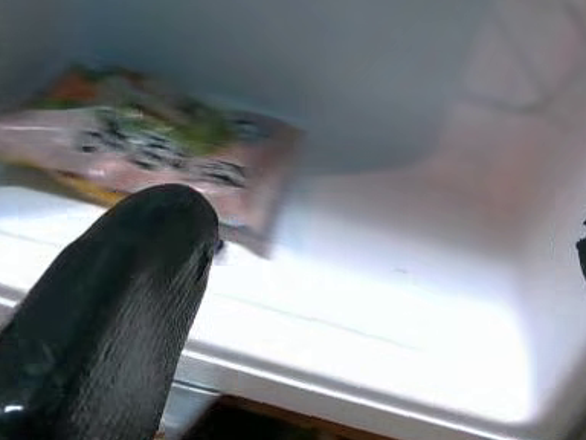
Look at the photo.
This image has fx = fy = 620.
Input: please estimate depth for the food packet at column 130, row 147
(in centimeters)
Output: ~35.3 cm.
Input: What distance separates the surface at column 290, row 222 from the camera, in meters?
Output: ~0.378 m.
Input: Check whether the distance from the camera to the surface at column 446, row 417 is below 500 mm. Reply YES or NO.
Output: YES.
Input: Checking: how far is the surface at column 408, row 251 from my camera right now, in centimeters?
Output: ~37.2 cm.
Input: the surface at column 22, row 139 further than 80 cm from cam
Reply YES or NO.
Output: NO.
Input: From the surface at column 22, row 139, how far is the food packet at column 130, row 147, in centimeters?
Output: ~5.6 cm.
